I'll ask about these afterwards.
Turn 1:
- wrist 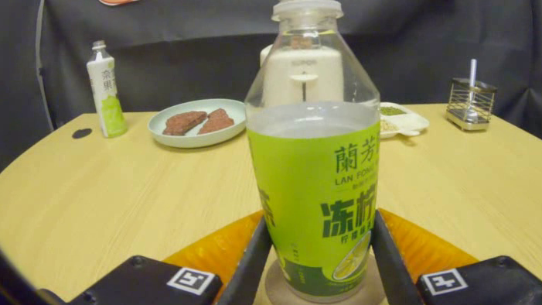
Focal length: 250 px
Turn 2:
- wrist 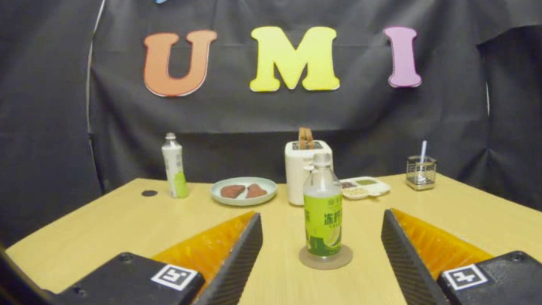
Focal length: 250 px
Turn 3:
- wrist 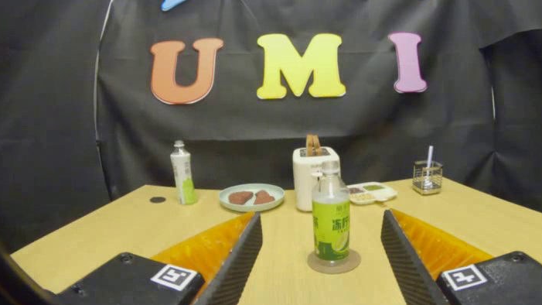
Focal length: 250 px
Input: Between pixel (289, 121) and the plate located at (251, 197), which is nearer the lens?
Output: the plate located at (251, 197)
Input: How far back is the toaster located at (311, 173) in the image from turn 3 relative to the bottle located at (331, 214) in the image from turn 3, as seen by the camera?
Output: 0.244 metres
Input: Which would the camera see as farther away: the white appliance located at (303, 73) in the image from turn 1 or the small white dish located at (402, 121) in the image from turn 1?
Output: the small white dish
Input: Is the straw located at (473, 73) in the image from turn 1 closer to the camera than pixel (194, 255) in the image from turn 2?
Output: no
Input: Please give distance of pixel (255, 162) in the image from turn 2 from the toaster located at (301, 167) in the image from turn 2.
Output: 0.322 metres
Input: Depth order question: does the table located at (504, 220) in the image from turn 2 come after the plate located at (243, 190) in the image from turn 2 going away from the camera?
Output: no
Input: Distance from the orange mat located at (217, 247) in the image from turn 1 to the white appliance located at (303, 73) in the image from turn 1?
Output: 0.100 metres
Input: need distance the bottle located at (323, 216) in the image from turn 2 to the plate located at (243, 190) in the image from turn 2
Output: 0.427 metres
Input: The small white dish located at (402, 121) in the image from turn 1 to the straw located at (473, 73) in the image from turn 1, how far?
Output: 0.229 metres
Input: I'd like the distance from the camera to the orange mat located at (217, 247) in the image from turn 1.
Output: 0.113 metres
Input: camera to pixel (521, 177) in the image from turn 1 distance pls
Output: 0.216 metres
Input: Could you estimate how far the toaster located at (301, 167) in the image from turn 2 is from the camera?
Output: 0.606 metres
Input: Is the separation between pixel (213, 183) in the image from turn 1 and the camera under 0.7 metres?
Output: yes
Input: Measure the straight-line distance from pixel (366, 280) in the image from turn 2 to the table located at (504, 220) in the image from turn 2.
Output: 0.360 metres
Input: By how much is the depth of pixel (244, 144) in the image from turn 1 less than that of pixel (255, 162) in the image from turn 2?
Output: 0.487 metres
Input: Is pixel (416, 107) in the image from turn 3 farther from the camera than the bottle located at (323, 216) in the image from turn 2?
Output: yes
